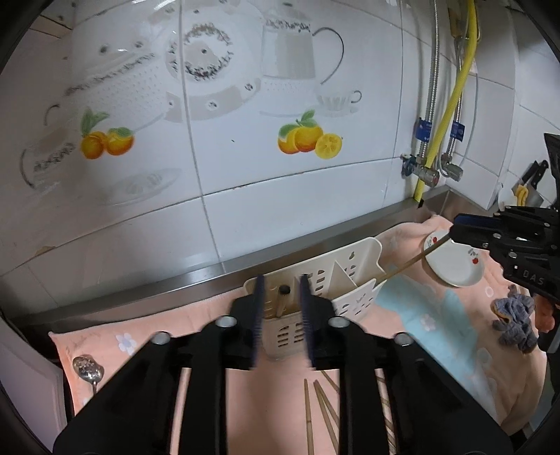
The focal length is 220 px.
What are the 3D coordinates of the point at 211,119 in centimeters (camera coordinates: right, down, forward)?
(-7.4, -11.1, 19.6)

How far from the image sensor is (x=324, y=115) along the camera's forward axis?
248 millimetres

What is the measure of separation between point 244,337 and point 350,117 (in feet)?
0.963

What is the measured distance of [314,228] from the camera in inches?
13.93

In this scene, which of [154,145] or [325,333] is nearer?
[325,333]

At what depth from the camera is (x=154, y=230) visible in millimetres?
233

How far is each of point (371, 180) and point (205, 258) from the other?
11.82 inches

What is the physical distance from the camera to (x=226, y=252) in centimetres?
30.2

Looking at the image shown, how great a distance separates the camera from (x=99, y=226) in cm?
19.2

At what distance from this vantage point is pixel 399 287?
0.385m

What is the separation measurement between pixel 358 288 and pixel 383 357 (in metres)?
0.172

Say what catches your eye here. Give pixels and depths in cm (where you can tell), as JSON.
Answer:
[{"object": "spoon", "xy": [88, 371]}, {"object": "cream utensil caddy", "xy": [354, 277]}, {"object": "steel counter", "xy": [224, 268], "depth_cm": 29.5}, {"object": "pink towel", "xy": [473, 368]}, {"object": "white bowl", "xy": [452, 261], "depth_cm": 40.9}, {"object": "dark-tipped utensil", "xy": [282, 298], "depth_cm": 27.9}]

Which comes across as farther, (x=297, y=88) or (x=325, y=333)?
(x=297, y=88)

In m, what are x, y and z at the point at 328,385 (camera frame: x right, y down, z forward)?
(0.067, 0.233, 0.248)

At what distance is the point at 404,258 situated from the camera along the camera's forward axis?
1.446ft

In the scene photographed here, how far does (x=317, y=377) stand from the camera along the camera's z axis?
0.260 metres

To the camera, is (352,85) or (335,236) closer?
(352,85)

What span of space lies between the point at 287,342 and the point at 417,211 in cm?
41.5
